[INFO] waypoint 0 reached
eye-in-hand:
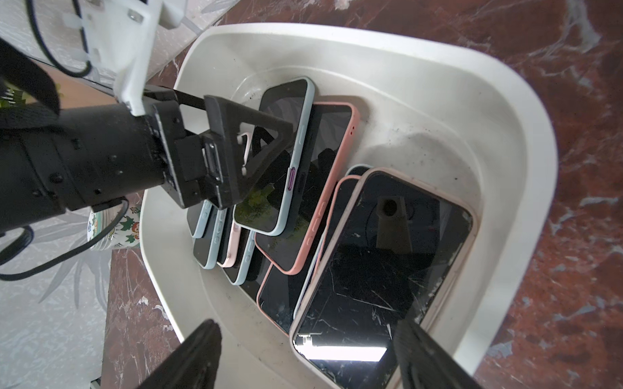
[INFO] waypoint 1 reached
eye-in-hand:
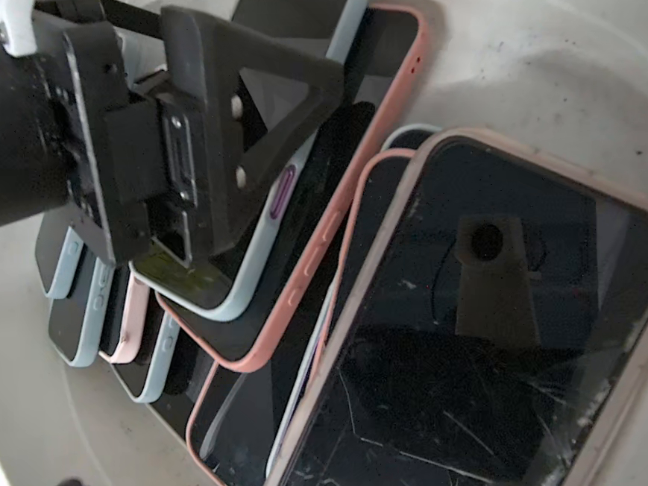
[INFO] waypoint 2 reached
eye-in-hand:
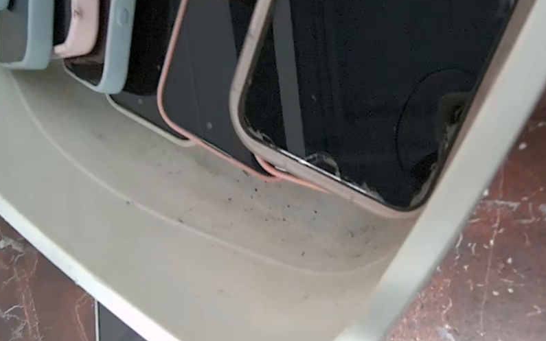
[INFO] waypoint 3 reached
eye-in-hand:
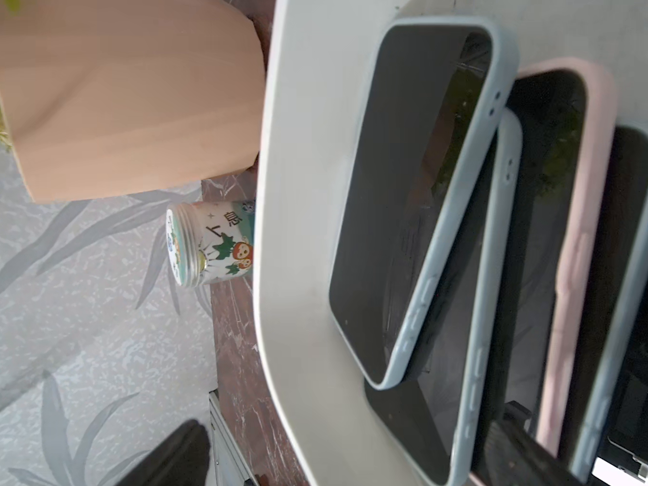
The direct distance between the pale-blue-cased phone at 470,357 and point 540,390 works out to 2 centimeters.
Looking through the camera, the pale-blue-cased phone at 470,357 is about 12 centimeters away.
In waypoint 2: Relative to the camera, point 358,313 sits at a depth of 11 centimeters.
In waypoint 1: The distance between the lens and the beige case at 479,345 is 16 centimeters.
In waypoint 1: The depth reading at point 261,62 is 15 centimeters.
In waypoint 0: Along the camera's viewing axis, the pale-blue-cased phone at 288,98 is 24 centimeters out.
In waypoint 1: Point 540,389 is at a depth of 15 centimeters.
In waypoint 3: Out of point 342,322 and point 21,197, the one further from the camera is point 21,197.
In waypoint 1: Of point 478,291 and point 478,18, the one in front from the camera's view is point 478,291.
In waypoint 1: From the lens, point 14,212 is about 14 centimeters away.
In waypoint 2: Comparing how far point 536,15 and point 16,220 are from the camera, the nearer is point 536,15.
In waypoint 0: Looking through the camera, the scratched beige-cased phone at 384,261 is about 16 centimeters away.
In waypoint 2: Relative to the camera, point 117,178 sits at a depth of 24 centimeters.
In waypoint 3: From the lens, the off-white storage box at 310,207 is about 18 centimeters away.
